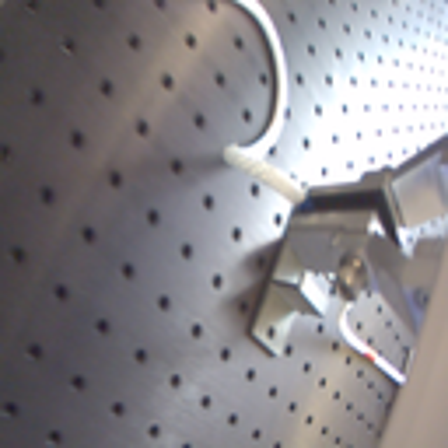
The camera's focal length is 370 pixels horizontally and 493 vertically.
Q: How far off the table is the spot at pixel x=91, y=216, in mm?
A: 0 mm
